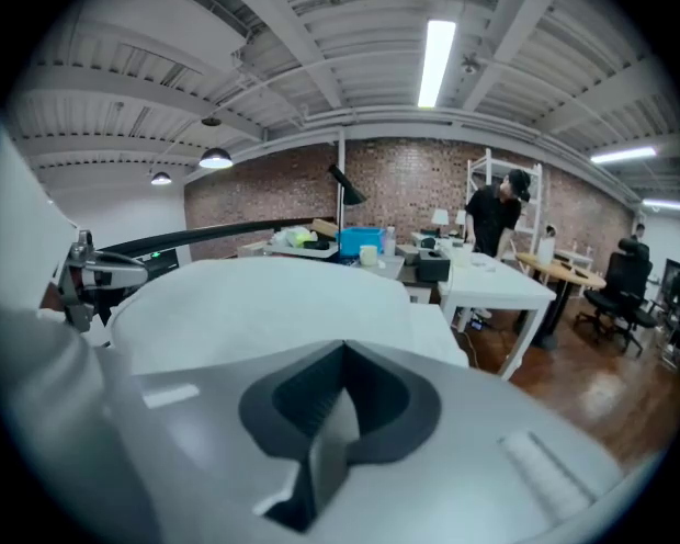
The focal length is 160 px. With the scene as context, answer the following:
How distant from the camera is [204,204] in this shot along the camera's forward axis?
3.942 metres

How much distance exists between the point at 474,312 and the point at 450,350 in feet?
5.464

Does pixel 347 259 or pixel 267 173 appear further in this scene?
pixel 267 173

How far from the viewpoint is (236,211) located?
3.606 meters

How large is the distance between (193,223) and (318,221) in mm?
5820

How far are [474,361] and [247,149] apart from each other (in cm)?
491.5

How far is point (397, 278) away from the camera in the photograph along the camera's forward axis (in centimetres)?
69.9

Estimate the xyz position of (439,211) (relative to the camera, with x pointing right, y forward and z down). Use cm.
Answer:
(122.5, 176.8, -74.0)

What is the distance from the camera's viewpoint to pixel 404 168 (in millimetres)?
2313

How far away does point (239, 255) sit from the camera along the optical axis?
3.246 feet

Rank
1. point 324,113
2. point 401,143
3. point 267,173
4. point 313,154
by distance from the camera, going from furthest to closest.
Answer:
point 267,173 → point 313,154 → point 401,143 → point 324,113

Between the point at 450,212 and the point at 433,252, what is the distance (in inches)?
89.15

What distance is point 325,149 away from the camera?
2.586 m

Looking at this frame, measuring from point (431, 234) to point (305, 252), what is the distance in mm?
1901

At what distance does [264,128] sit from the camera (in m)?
2.671

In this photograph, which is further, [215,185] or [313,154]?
[215,185]

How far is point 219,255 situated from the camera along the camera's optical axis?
425.2 cm

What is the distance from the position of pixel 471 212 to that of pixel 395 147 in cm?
186.2

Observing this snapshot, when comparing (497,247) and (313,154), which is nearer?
(497,247)

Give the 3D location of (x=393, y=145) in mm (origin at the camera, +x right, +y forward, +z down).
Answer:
(882, 2234, -2100)

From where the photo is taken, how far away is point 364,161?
246.2cm

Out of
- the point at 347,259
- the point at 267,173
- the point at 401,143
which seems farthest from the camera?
the point at 267,173

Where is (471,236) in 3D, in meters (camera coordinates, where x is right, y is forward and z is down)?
(1.167, 1.215, -0.303)
